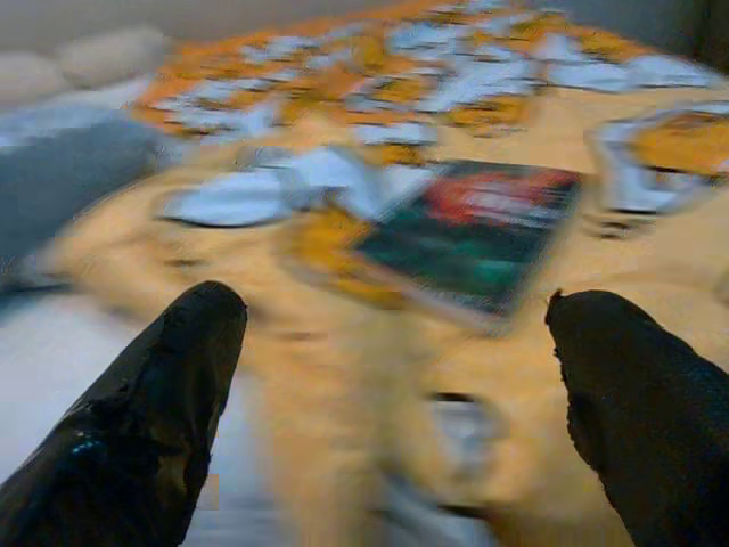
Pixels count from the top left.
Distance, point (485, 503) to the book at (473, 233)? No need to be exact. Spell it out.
eight inches
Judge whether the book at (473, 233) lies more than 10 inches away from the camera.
yes
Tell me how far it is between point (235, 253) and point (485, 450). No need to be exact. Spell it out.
eight inches
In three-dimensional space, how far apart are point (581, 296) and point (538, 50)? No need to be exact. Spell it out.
thirty inches
